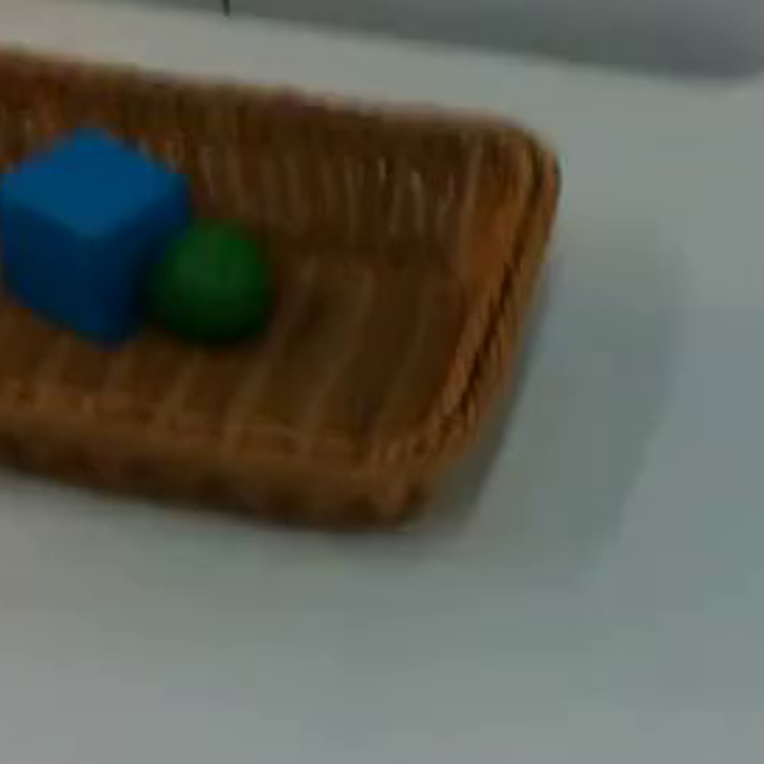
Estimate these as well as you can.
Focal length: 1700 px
Sliding the blue block at (82, 211) straight sideways in the image until it meets the green ball, which direction would it travel: left or right? Answer: Right.
Suppose a light puff of air blows the green ball slightly toward the camera's left. Do the green ball and the blue block at (82, 211) end up further apart or closer together? Answer: Closer together.
